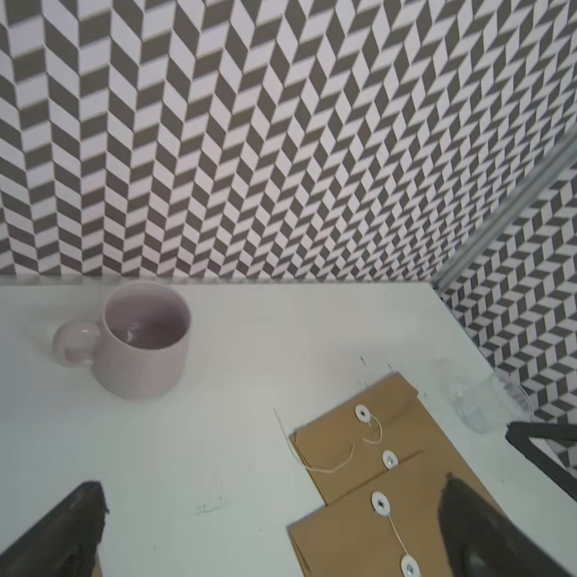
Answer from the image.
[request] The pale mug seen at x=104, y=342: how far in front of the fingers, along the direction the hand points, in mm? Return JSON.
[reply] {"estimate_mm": 228}
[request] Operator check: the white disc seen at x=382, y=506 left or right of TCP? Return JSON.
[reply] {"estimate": "right"}
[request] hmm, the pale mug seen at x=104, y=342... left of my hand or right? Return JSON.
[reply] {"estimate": "left"}
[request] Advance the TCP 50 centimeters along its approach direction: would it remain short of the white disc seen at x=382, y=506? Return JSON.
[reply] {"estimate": false}
